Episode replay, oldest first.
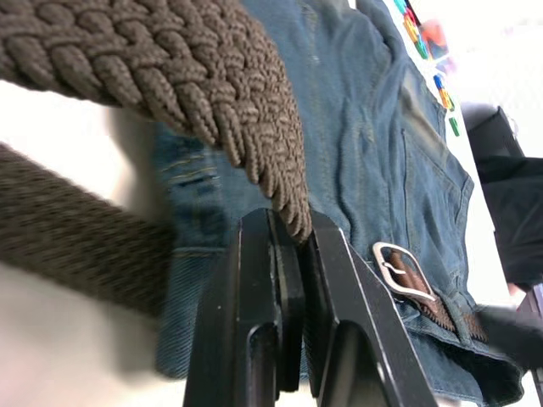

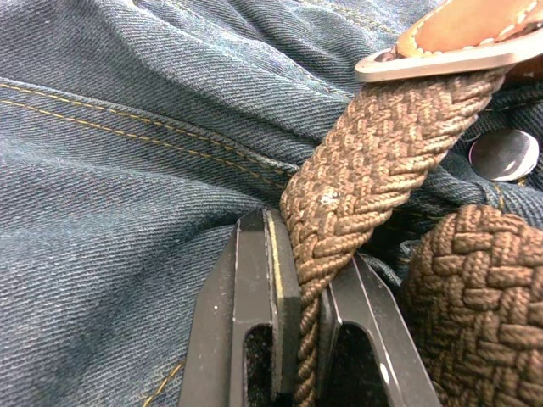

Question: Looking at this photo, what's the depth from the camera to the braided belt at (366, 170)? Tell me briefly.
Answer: 6.5 cm, roughly.

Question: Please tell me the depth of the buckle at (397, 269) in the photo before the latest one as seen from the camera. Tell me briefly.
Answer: 22.8 cm or so.

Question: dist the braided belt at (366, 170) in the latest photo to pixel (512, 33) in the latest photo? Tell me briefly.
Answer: Just about 3.5 cm.

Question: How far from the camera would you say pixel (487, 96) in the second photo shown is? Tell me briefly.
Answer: Approximately 6.1 cm.

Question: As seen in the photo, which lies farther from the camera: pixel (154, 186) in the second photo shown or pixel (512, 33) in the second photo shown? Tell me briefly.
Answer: Looks like pixel (154, 186) in the second photo shown.

